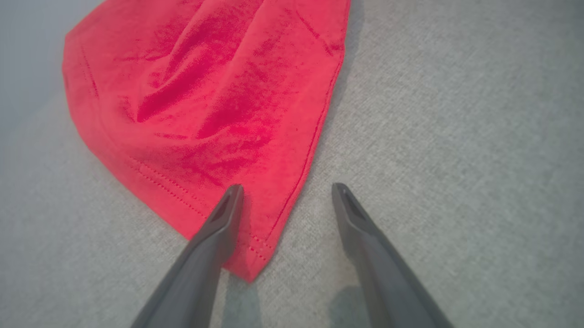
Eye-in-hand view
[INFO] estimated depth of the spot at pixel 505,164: 103 millimeters
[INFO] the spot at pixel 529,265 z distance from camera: 85 millimeters
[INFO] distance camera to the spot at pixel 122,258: 107 millimeters
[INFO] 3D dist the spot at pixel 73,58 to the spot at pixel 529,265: 310 millimeters
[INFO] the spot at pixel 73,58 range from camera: 175 millimeters
